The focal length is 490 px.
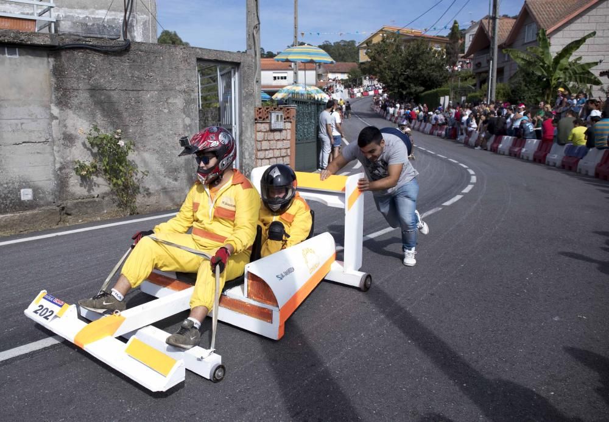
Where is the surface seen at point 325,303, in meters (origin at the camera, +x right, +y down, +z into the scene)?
(0.20, 0.90, 4.82)

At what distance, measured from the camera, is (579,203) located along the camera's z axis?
32.4ft

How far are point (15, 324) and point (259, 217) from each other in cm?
226

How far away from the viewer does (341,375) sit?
347 centimetres

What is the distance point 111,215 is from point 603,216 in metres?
8.60

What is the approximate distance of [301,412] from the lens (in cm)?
304

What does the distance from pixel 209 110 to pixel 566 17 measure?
30702 millimetres

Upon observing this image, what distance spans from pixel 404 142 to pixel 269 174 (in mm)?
1866

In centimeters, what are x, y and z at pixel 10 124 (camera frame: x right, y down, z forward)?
(-443, -130, 744)

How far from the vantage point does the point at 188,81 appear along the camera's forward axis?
9.53 metres

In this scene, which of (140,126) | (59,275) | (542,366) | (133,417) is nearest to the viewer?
(133,417)

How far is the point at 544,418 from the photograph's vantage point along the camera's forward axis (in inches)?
118

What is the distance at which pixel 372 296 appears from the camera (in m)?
5.00

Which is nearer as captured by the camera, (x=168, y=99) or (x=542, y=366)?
(x=542, y=366)

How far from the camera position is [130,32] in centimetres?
1216

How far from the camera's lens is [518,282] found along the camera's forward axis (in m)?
5.38

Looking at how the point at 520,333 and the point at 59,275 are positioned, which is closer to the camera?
the point at 520,333

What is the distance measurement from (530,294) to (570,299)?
14.3 inches

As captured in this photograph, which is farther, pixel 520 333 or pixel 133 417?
pixel 520 333

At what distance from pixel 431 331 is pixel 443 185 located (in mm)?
8671

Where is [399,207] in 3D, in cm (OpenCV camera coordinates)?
(114, -5, 591)

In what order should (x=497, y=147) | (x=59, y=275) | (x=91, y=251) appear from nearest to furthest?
1. (x=59, y=275)
2. (x=91, y=251)
3. (x=497, y=147)

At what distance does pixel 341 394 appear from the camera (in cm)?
324
